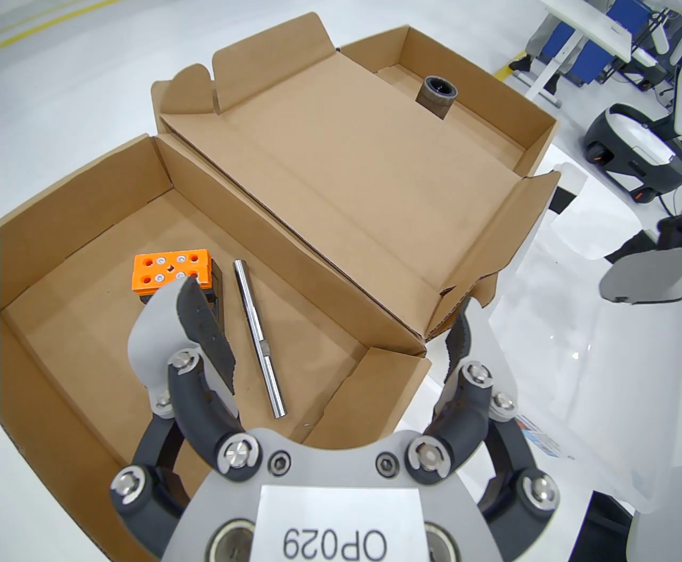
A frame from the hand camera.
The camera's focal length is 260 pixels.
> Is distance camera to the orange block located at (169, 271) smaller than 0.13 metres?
No
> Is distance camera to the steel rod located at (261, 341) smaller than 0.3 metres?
Yes
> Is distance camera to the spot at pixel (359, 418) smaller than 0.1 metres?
No
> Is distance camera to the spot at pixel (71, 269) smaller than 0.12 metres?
No
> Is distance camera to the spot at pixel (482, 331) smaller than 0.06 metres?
No
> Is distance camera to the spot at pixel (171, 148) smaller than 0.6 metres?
Yes
